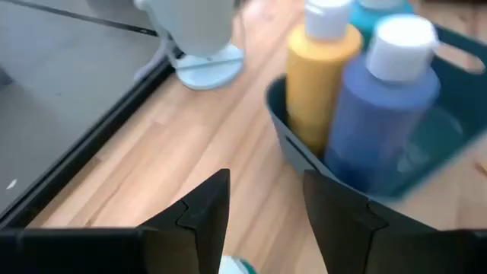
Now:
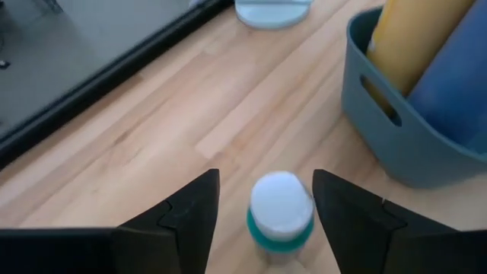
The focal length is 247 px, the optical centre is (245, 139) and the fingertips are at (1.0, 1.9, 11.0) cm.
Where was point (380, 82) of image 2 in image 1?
[299, 143]
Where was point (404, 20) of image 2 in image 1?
[302, 96]
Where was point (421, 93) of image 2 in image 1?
[332, 149]
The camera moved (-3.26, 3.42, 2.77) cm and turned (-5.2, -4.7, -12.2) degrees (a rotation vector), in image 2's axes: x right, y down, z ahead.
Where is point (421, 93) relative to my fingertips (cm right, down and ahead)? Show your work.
In image 1: (332, 149)
Lens distortion: small
Without the rotation = (332, 149) rotated by (5.2, 4.7, 12.2) degrees = (353, 148)
Shift in x = 353 - 421 = -68 px
Pixels from centre = 353 - 245 = 108 px
Depth = (focal length * move right - pixels from centre * move ahead) / shift = (247 * (-3.26) - 108 * 2.77) / (-68) = (-805.22 - 299.16) / (-68) = -1104.38 / (-68) = 16.2 cm
Right of the camera ≈ 11.7 cm
Down from the camera ≈ -3.1 cm
Offset = (right, down, depth) - fingertips = (11.7, -3.1, 16.2) - (1.0, 1.9, 11.0) = (10.7, -5.0, 5.2) cm
Would closing now pinch that exact spot? no
